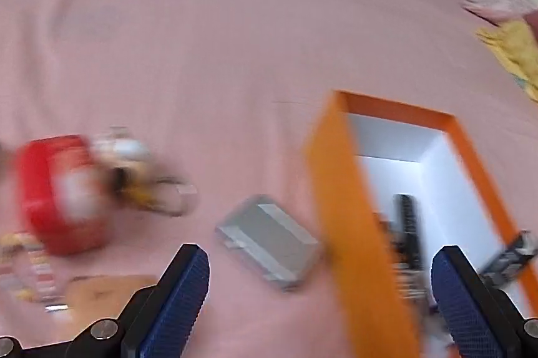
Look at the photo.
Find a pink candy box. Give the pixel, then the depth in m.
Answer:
No pink candy box visible
Where in the image can you see an orange box?
Answer:
x=344, y=234
Okay, and how long is the silver tin? A rough figure will do.
Answer:
About 0.06 m
